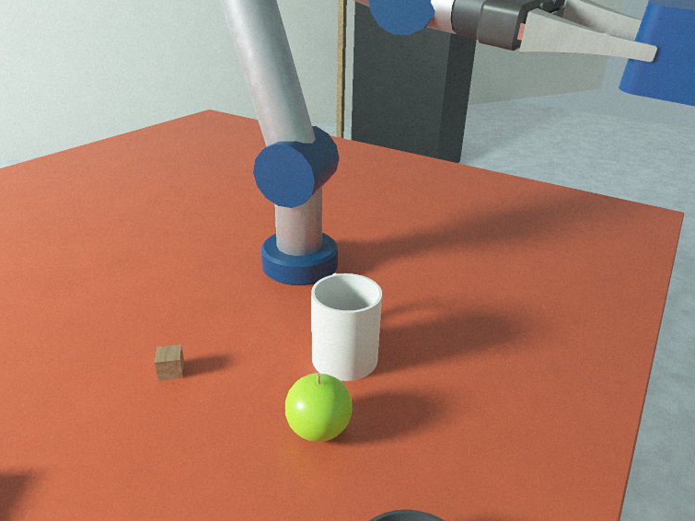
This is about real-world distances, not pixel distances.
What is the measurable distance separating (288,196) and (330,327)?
7.88 inches

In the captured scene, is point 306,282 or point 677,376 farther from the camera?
point 677,376

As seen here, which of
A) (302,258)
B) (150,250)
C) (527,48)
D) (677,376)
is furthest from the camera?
(677,376)

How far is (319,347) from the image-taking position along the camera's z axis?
0.552 m

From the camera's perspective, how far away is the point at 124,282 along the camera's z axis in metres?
0.712

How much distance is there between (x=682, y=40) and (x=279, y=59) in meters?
0.393

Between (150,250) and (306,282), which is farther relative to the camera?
(150,250)

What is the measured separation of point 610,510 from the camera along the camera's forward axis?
1.432 feet

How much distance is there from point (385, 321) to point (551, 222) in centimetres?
41.4

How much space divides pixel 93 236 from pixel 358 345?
1.646 ft

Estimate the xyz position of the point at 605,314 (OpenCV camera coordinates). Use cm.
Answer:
(32.2, 6.8, 67.5)

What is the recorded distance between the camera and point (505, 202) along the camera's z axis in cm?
97.3

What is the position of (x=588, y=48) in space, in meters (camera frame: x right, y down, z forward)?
(0.221, -0.194, 0.496)

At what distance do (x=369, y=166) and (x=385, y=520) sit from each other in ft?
2.686

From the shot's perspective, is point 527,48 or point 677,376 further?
point 677,376

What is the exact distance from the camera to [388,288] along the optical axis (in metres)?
0.714

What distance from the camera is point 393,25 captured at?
2.005 feet

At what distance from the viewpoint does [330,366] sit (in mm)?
555

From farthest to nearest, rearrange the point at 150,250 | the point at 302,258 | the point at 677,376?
the point at 677,376 > the point at 150,250 > the point at 302,258

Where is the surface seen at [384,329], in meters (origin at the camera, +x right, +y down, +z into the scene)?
(0.043, 0.082, 0.636)

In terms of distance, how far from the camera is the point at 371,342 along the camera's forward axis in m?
0.549

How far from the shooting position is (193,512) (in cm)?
42.6

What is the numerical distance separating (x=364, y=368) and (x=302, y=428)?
114mm
